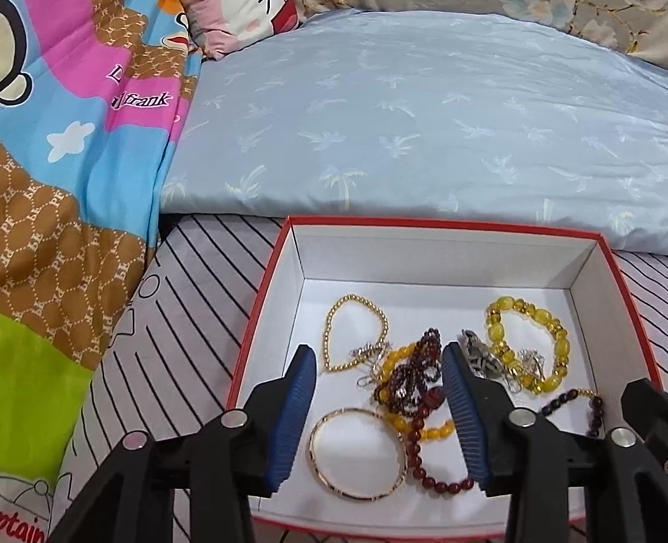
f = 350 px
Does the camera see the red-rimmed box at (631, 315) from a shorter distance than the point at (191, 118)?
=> Yes
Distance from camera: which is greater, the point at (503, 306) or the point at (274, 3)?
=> The point at (274, 3)
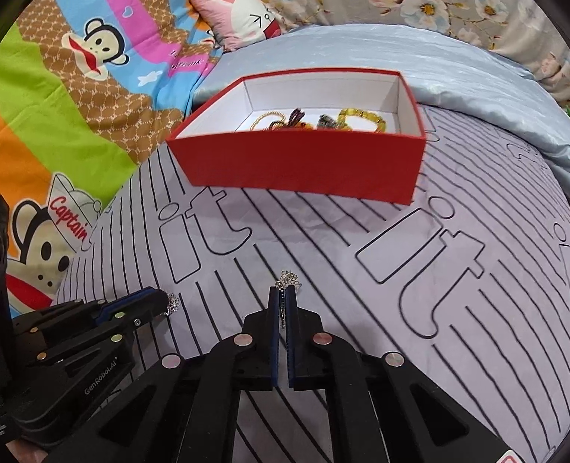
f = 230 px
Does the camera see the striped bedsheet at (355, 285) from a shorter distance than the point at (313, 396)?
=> No
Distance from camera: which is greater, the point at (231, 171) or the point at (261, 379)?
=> The point at (231, 171)
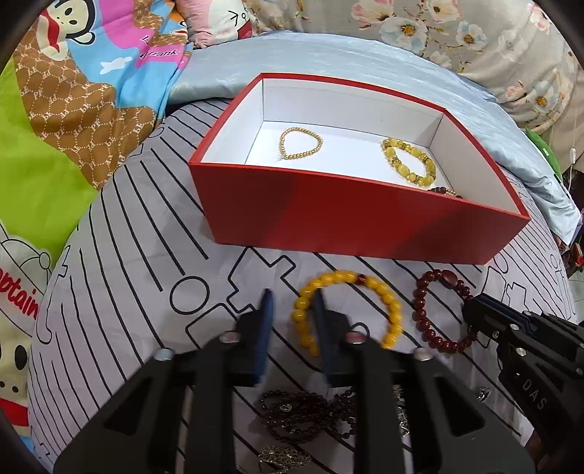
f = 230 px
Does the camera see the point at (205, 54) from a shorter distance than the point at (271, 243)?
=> No
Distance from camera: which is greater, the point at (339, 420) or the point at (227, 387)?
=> The point at (339, 420)
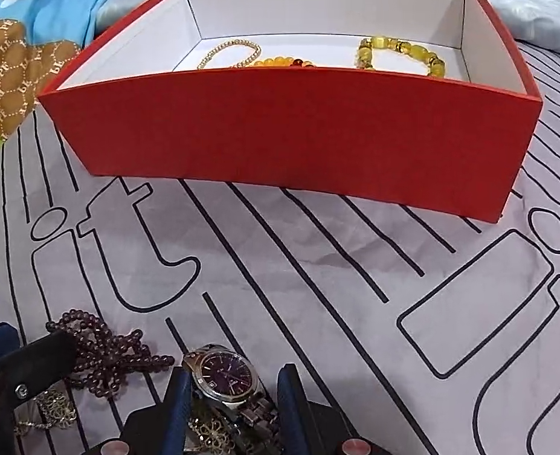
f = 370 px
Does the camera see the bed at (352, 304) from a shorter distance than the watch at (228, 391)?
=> No
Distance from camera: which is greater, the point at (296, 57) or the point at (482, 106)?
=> The point at (296, 57)
